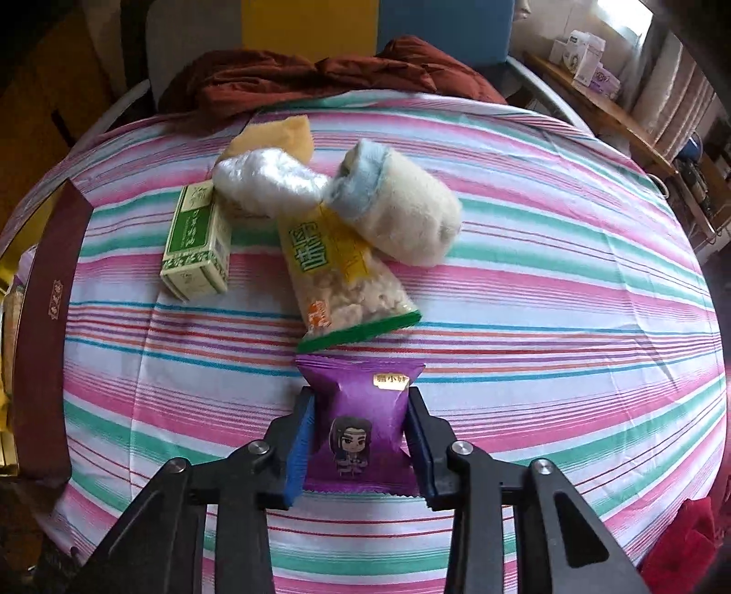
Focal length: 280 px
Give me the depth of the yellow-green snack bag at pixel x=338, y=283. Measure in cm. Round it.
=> About 13 centimeters.
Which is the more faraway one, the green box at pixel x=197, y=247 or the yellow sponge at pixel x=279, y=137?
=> The yellow sponge, I'd say.
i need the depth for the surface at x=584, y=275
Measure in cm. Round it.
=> It's about 17 centimeters away.
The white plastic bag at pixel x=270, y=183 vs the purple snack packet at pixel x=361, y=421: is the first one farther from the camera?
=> yes
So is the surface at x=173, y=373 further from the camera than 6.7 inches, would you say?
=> no
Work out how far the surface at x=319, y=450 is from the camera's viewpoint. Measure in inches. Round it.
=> 4 inches, roughly.
